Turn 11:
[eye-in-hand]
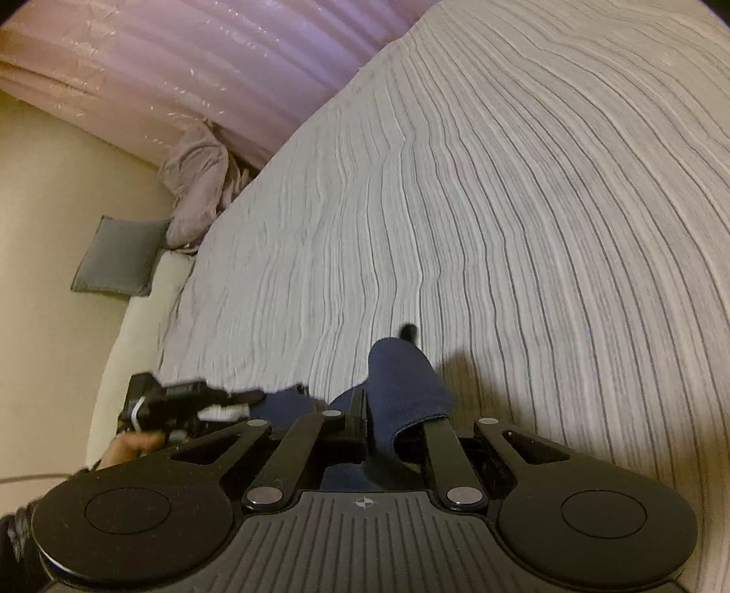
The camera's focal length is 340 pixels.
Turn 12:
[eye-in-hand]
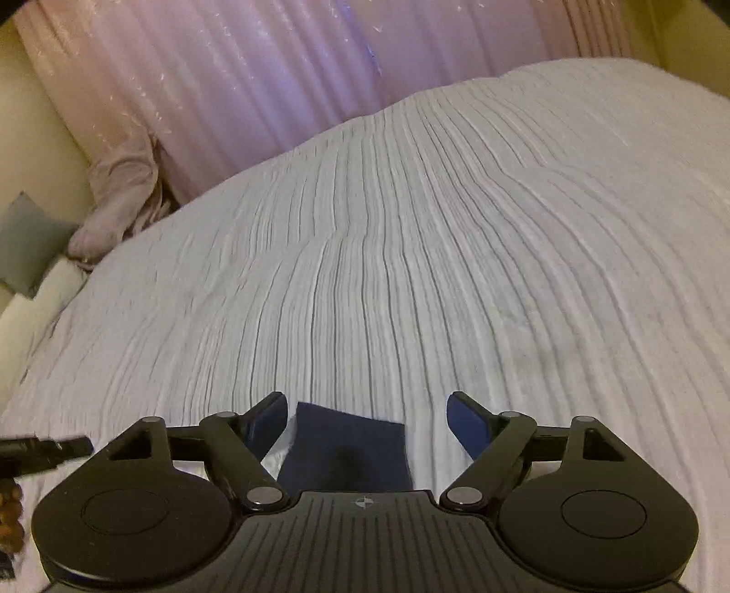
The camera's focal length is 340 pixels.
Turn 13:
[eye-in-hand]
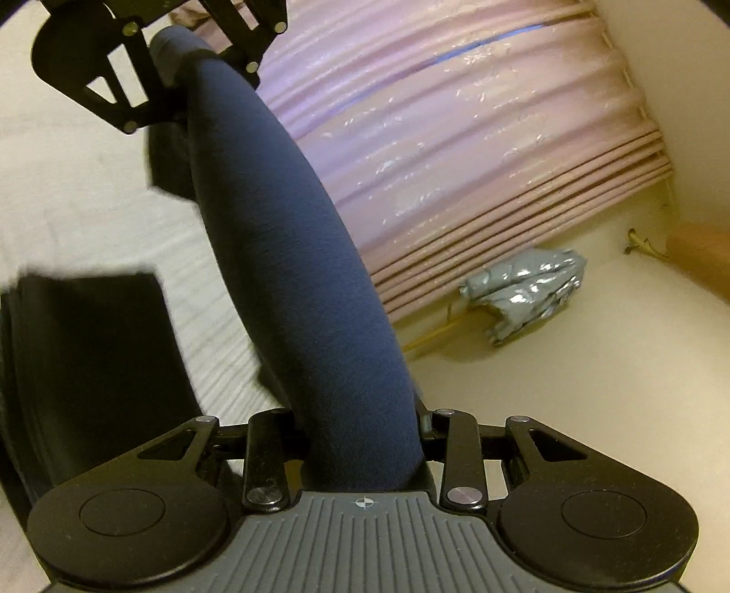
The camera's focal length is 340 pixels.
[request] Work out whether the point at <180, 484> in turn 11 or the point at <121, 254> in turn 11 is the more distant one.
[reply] The point at <121, 254> in turn 11
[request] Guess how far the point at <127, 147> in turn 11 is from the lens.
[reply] 1.40 meters
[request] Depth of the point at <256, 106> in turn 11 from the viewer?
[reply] 1.32 meters
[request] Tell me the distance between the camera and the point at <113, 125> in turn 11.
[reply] 1.25 meters
